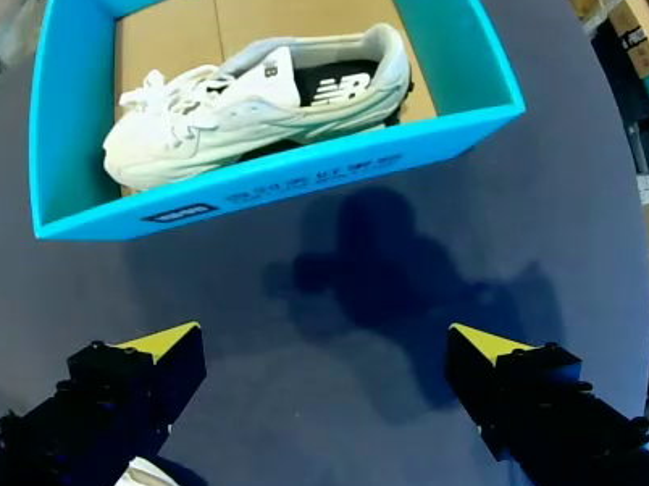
**Question:** From the camera, how far is the spot at column 569, row 330?
**Answer:** That's 33.6 cm.

**Question:** Between the spot at column 501, row 112 and the spot at column 373, row 268, what's closest to the camera?
**Answer:** The spot at column 501, row 112, it seems.

**Question:** which is nearer, the spot at column 181, row 286 or the spot at column 210, row 100
**Answer:** Looks like the spot at column 210, row 100.

**Question:** How far into the scene is the spot at column 493, row 228, counting from the camera?
**Answer:** Roughly 33.3 cm.

**Question:** For this image, determine the depth of the spot at column 602, row 118.
**Answer:** Around 33.2 cm.

**Question:** Length of the straight line joining the spot at column 501, row 112 and the spot at column 373, row 268?
**Answer:** approx 19.2 cm

